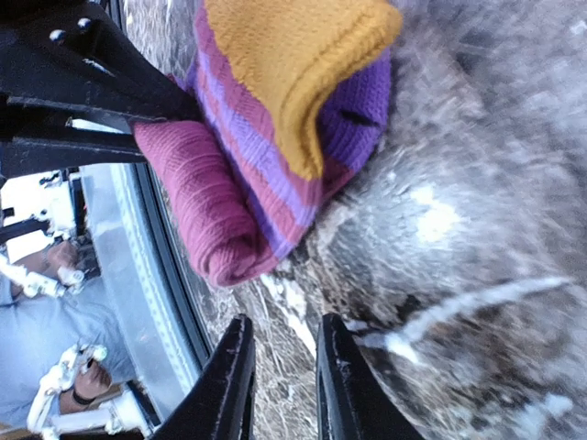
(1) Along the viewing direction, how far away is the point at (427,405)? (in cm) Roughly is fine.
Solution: ~7 cm
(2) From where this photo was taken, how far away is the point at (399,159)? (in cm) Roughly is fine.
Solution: ~7 cm
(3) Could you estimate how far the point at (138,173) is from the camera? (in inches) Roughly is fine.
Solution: ~9 in
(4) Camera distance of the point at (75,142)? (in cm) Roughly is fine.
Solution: ~9 cm
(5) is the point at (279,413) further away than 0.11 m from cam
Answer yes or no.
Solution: yes
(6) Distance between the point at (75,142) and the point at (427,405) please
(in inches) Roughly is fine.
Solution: ~6 in
